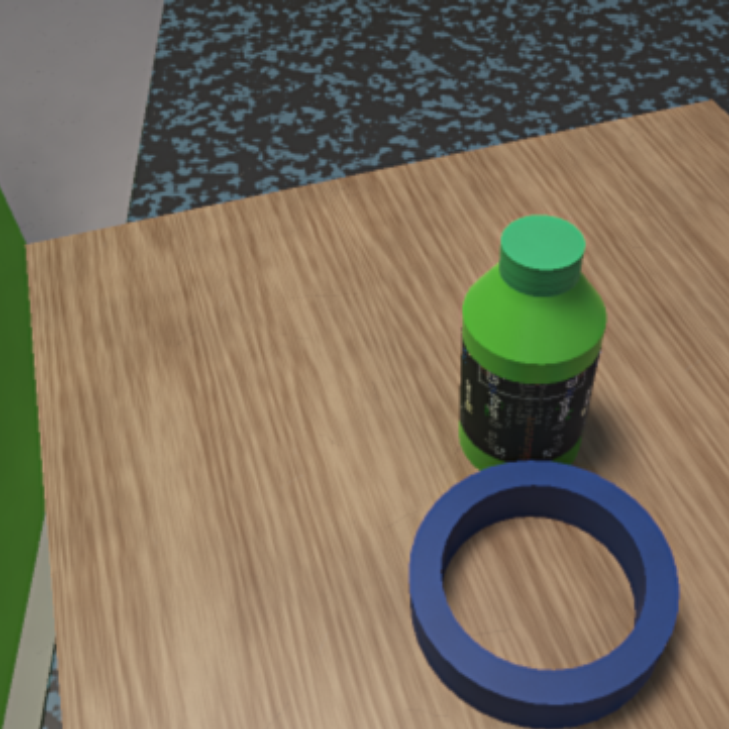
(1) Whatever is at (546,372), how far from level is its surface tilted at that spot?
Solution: 89°.
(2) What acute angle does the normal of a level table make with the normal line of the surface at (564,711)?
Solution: 88°.
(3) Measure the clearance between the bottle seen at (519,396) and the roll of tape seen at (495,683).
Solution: 0.4 centimetres.
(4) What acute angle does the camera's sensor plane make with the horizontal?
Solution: 42°.
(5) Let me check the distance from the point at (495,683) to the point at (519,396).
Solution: 10.4 centimetres.
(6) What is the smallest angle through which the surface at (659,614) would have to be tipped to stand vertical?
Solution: 90°.
